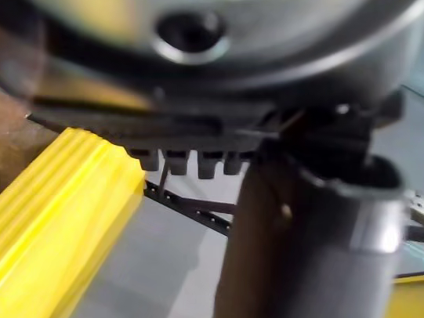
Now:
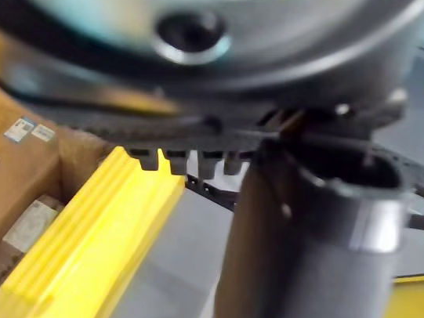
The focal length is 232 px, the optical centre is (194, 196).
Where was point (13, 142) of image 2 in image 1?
out of view
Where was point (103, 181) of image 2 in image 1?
[19, 192]
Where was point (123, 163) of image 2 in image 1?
[49, 169]
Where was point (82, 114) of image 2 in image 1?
on the gripper
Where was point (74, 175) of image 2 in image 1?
out of view
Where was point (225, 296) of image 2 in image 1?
on the gripper
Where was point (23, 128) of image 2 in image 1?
out of view
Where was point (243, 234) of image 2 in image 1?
on the gripper
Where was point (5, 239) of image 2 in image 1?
out of view
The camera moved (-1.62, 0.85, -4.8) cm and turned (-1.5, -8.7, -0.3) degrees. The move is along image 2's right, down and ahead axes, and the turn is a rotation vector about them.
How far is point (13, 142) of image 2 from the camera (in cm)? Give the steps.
Match in image 1: out of view, so can't triangulate
Depth ≈ 48.2 cm
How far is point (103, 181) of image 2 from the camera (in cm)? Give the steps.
Match in image 1: (19, 192)
Lens distortion: small
Without the rotation = (19, 192) rotated by (1.5, 8.7, 0.3) degrees = (69, 186)
Disparity in x = 69 − 103 = -34 px
Pixels from centre = 69 − 194 = -125 px
Depth = (focal length × move right − pixels from centre × move ahead) / disparity = (232 × (-1.62) − (-125) × (-4.8)) / (-34) = (-375.84 − 600) / (-34) = -975.84 / (-34) = 28.7 cm
